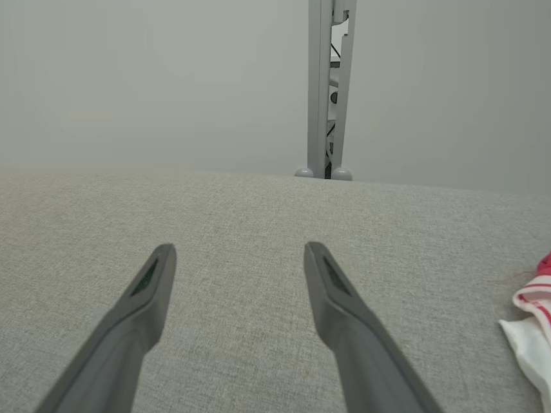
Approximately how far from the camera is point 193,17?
20.82 inches

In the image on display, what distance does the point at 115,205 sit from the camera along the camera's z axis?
0.315 m

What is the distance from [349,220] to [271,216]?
0.066 metres

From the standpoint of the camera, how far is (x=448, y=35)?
1.591ft

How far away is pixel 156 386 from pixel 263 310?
0.240ft

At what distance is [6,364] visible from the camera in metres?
0.168

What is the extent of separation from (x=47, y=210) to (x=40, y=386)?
220 millimetres

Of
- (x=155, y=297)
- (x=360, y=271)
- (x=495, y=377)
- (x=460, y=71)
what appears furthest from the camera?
(x=460, y=71)

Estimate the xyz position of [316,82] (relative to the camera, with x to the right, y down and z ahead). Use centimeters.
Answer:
(7.0, -21.8, 56.3)

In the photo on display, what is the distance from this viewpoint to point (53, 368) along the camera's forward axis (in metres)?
0.167

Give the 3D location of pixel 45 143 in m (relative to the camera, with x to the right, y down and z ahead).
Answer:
(-0.609, -0.167, 0.763)

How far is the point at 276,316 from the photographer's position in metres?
0.196

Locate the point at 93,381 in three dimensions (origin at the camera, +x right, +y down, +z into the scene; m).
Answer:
(-0.036, 0.035, 0.059)

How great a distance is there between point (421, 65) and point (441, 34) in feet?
0.155

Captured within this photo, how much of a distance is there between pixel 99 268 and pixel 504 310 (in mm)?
271

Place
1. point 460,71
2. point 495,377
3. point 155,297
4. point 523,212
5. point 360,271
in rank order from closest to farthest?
point 155,297, point 495,377, point 360,271, point 523,212, point 460,71

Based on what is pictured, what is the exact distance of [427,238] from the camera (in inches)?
10.16

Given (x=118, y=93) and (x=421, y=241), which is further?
(x=118, y=93)

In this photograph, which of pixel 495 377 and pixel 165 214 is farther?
pixel 165 214

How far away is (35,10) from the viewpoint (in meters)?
0.564

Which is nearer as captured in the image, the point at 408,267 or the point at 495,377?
the point at 495,377

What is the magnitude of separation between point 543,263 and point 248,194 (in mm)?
229

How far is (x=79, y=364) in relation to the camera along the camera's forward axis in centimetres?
6.1
